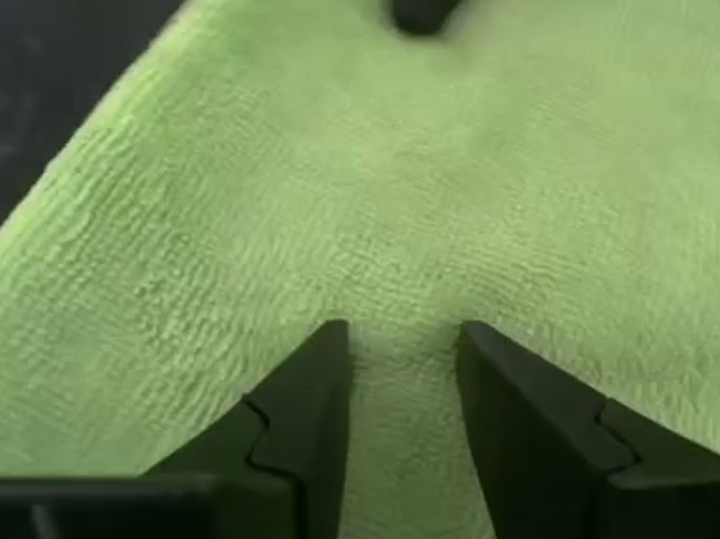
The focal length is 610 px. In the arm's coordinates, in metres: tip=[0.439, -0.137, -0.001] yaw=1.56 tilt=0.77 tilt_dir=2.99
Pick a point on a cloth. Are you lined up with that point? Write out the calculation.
Cloth: pixel (400, 345)
Going straight down, the gripper lands at: (402, 357)
Gap right in the image ≈ 0.000 m
Gap up in the image ≈ 0.002 m
Image right, in the arm's axes = (cos(yaw), sin(yaw)) = (cos(1.56), sin(1.56)) = (0.011, 1.000)
Image up, in the arm's axes = (-sin(yaw), cos(yaw)) = (-1.000, 0.011)
Move = gap right · image right + gap up · image up = 0.000 · (0.011, 1.000) + 0.002 · (-1.000, 0.011) = (-0.002, 0.000) m
Target = tip + move = (0.439, -0.137) + (-0.002, 0.000) = (0.437, -0.137) m
Distance to move = √((-0.002)² + 0.000²) = 0.002 m
Lined up (within 0.02 m)? 0.002 < 0.02, so yes
